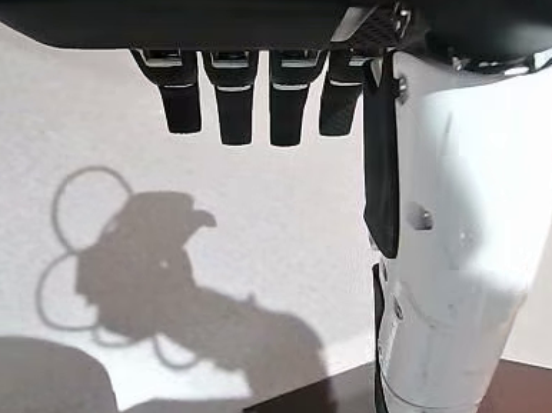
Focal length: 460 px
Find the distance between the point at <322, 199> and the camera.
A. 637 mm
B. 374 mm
A
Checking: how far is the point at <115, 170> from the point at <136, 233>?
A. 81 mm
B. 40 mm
A
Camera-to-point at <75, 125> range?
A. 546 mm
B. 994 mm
A
